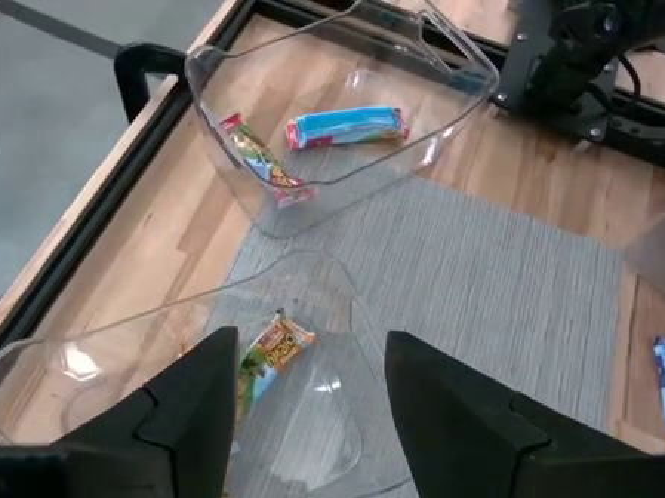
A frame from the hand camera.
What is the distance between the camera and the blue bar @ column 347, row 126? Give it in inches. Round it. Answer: Depth: 20 inches.
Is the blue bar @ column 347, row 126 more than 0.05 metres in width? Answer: no
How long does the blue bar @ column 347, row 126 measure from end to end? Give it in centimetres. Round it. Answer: I'd put the blue bar @ column 347, row 126 at 13 centimetres.
